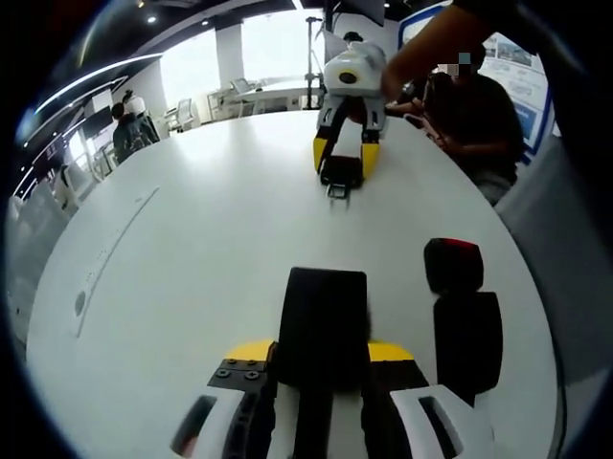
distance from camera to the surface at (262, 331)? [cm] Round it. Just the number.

13

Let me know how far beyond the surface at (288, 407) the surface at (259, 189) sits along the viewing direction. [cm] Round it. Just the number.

15

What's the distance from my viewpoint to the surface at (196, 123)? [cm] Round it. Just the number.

307

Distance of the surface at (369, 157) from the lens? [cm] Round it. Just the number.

23

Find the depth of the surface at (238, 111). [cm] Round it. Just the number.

323

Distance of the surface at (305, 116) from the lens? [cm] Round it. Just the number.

50

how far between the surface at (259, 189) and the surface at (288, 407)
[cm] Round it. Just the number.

23

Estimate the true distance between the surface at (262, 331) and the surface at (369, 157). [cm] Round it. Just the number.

22

